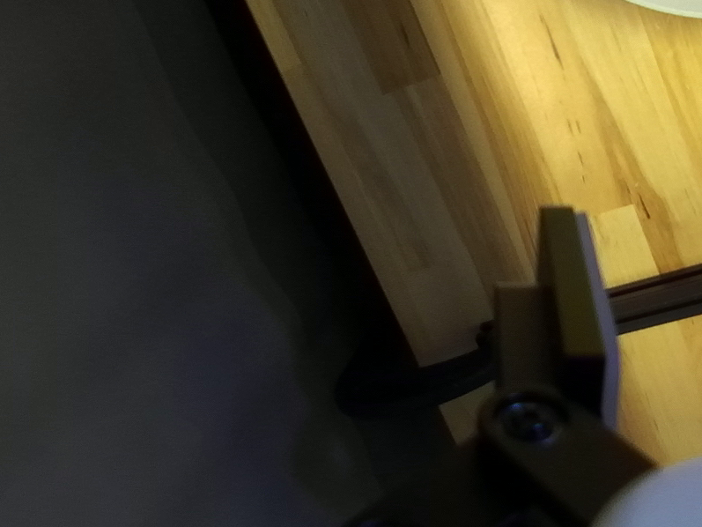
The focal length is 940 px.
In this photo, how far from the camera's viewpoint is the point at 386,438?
2.031 feet

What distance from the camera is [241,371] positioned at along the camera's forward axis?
1.796 feet

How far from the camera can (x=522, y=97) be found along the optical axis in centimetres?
47.6

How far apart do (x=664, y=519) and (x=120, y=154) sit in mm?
489

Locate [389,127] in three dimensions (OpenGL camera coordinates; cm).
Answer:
(2.2, 7.3, -50.7)

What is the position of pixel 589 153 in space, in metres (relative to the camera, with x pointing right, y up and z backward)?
(0.124, 0.057, -0.477)

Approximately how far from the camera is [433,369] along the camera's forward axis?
0.56 metres

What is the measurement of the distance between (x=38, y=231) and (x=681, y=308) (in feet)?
1.07

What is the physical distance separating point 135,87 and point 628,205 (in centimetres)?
28.9

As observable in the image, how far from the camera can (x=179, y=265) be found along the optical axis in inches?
21.09

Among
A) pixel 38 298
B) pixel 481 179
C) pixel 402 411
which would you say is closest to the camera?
pixel 38 298

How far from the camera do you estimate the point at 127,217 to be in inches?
20.35

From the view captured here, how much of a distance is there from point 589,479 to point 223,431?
43.9 cm

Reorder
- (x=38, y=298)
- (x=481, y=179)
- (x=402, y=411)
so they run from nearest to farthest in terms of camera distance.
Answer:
(x=38, y=298) → (x=481, y=179) → (x=402, y=411)

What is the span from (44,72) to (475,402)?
297 millimetres

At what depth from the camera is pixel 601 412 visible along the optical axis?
11.2 cm

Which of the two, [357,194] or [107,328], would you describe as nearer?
[107,328]

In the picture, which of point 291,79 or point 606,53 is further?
point 291,79

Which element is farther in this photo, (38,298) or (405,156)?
(405,156)

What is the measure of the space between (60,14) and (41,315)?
0.589 feet

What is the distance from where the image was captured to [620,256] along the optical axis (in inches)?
19.51

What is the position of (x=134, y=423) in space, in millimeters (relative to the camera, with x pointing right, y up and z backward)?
(-102, -76, -468)

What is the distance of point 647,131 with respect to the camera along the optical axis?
0.46 meters
